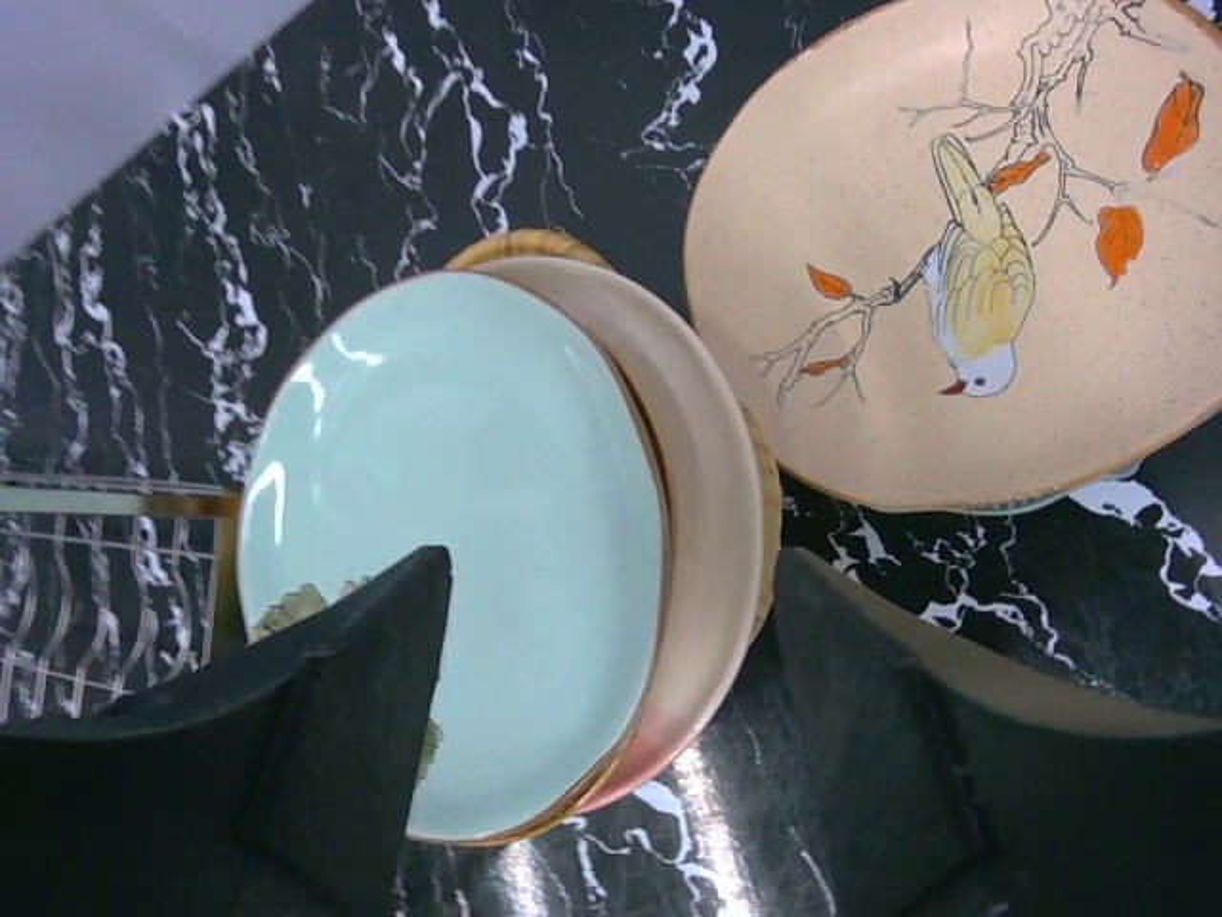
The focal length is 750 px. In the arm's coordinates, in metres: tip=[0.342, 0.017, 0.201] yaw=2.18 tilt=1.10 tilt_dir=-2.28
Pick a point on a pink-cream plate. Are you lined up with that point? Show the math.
Pink-cream plate: at (720, 537)
Going straight down, the gripper lands at: (749, 575)
Offset right in the picture ≈ -0.009 m
Offset up in the picture ≈ 0.012 m
Picture right, in the arm's axes = (cos(yaw), sin(yaw)) = (cos(2.18), sin(2.18)) = (-0.572, 0.820)
Picture up, in the arm's axes = (-sin(yaw), cos(yaw)) = (-0.820, -0.572)
Move = offset right × picture right + offset up × picture up = -0.009 × (-0.572, 0.820) + 0.012 × (-0.820, -0.572) = (-0.005, -0.014) m
Goal = tip + move = (0.342, 0.017) + (-0.005, -0.014) = (0.337, 0.003) m
Length of the move = √((-0.005)² + (-0.014)²) = 0.015 m
Lined up (within 0.02 m)? 0.015 < 0.02, so yes
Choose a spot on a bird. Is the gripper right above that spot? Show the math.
Bird: at (955, 268)
Going straight down, the gripper lands at: (749, 575)
Offset right in the picture ≈ 0.064 m
Offset up in the picture ≈ 0.116 m
Picture right, in the arm's axes = (cos(yaw), sin(yaw)) = (cos(2.18), sin(2.18)) = (-0.572, 0.820)
Picture up, in the arm's axes = (-sin(yaw), cos(yaw)) = (-0.820, -0.572)
Move = offset right × picture right + offset up × picture up = 0.064 × (-0.572, 0.820) + 0.116 × (-0.820, -0.572) = (-0.132, -0.014) m
Goal = tip + move = (0.342, 0.017) + (-0.132, -0.014) = (0.210, 0.003) m
Length of the move = √((-0.132)² + (-0.014)²) = 0.133 m
Lined up (within 0.02 m)? 0.133 ≥ 0.02, so no
